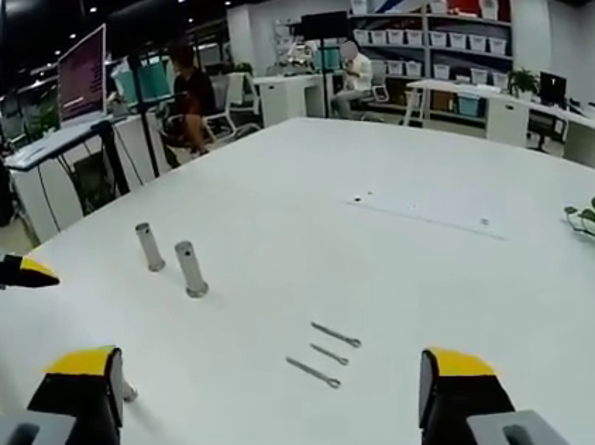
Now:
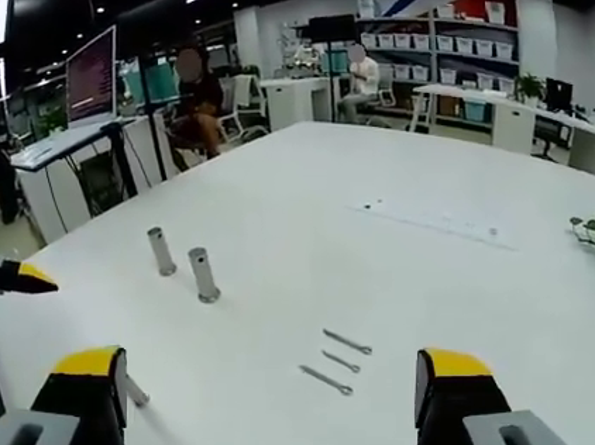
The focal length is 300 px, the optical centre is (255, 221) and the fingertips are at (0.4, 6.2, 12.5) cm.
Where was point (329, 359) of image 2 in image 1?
[318, 351]
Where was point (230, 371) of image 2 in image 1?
[218, 365]
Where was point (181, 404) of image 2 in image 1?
[172, 399]
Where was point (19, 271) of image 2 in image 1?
[21, 265]
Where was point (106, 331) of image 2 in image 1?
[101, 328]
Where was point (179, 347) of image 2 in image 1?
[168, 342]
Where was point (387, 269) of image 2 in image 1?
[377, 261]
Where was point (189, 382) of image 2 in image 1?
[178, 376]
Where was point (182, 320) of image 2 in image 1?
[171, 315]
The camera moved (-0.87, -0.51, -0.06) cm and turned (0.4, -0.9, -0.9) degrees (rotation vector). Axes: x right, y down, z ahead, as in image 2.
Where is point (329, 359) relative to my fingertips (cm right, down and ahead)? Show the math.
Same point in image 1: (318, 351)
Lens distortion: too large to triangulate
Depth by eye ≈ 24.8 cm
Right of the camera ≈ 6.8 cm
Down from the camera ≈ 12.6 cm
Offset = (right, down, depth) - fingertips = (6.8, 12.6, 24.8) - (0.4, 6.2, 12.5) = (6.4, 6.4, 12.3) cm
Would the fingertips close on that exact spot? no
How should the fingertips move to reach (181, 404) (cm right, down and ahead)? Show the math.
Same point in image 1: (172, 399)
Lens distortion: too large to triangulate
Depth by eye ≈ 22.0 cm
Right of the camera ≈ -6.5 cm
Down from the camera ≈ 16.0 cm
Offset = (right, down, depth) - fingertips = (-6.5, 16.0, 22.0) - (0.4, 6.2, 12.5) = (-6.9, 9.8, 9.5) cm
Would the fingertips close on that exact spot? no
